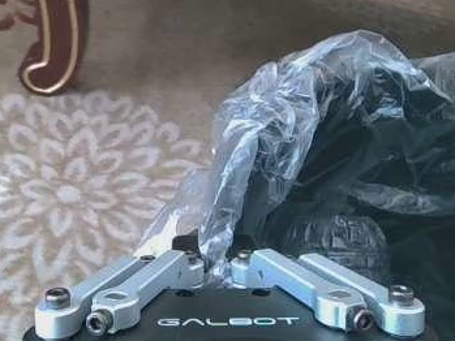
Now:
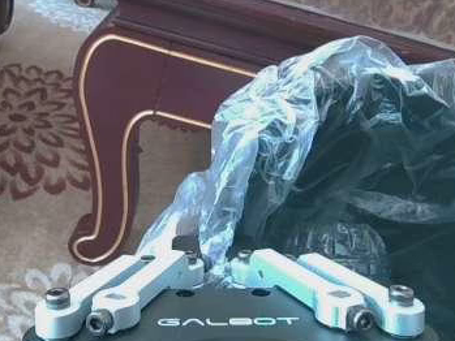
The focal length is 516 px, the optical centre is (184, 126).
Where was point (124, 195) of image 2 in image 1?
[71, 12]
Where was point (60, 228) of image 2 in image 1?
[10, 61]
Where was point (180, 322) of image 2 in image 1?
moved
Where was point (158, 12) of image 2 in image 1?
out of view
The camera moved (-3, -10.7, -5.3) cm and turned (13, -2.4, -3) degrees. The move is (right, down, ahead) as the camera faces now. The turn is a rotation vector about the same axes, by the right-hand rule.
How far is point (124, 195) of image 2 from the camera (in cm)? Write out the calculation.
Same point in image 1: (71, 12)
Lens distortion: small
Corrected for the turn = (71, 12) rotated by (-13, 2.4, 3) degrees = (99, 126)
Shift in y = 126 - 195 = -69 px
Pixels from centre = 126 - 126 = 0 px
Depth = (focal length * move down - pixels from centre * move ahead) / shift = (516 * (-10.7) - 0 * (-5.3)) / (-69) = (-5521.2 - 0) / (-69) = -5521.2 / (-69) = 80.0 cm
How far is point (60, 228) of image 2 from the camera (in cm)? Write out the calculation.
Same point in image 1: (10, 61)
Lens distortion: small
Corrected for the turn = (10, 61) rotated by (-13, 2.4, 3) degrees = (35, 170)
Shift in y = 170 - 228 = -58 px
Pixels from centre = 170 - 126 = 44 px
Depth = (focal length * move down - pixels from centre * move ahead) / shift = (516 * (-10.7) - 44 * (-5.3)) / (-58) = (-5521.2 - (-233.2)) / (-58) = -5288 / (-58) = 91.2 cm
